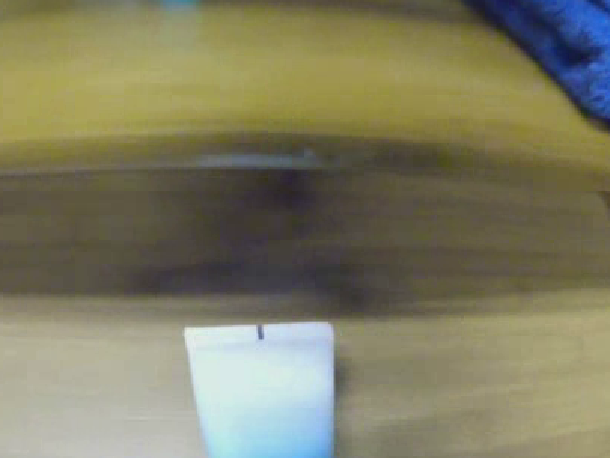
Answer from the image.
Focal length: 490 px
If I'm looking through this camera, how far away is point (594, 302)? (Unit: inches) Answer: 9.9 in.
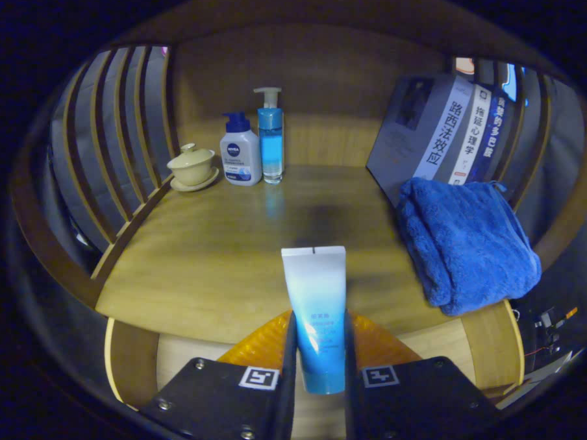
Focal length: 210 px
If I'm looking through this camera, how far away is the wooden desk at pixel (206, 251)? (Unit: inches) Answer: 9.1 in.
